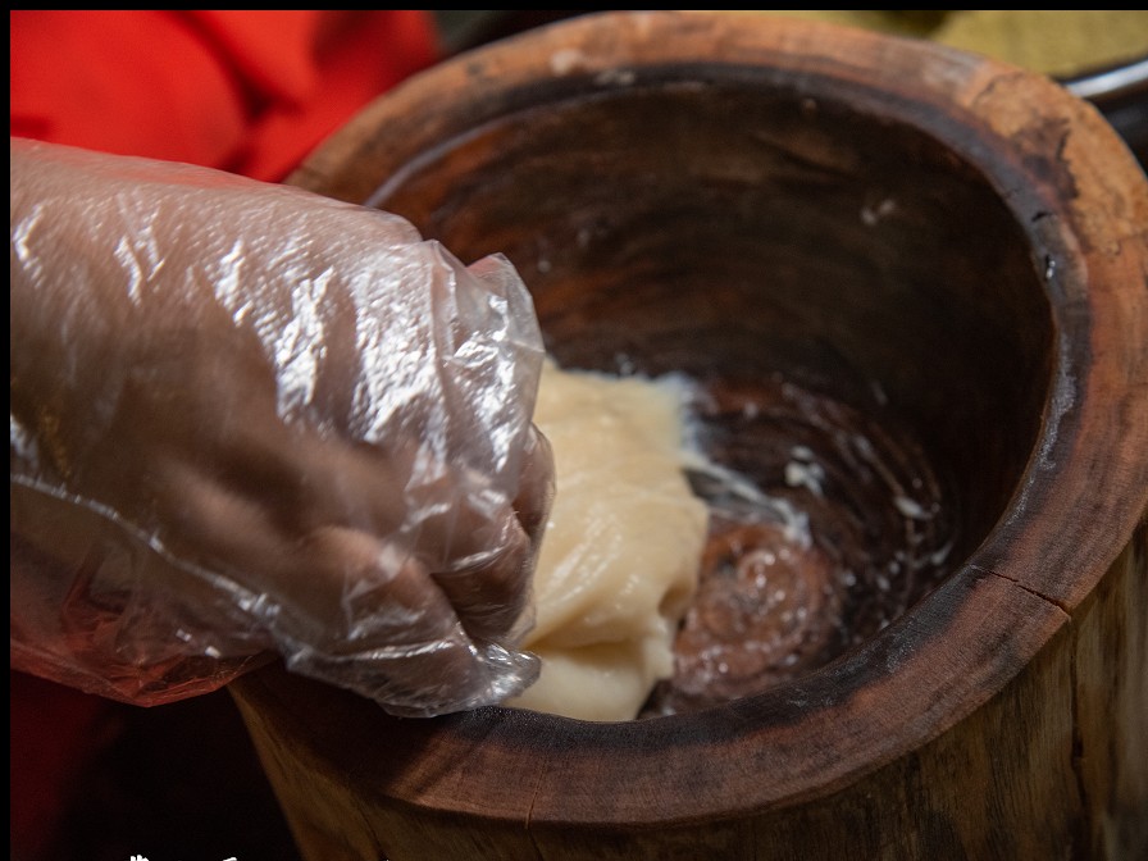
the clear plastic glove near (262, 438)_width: 15.8 centimetres
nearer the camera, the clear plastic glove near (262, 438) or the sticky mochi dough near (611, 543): the clear plastic glove
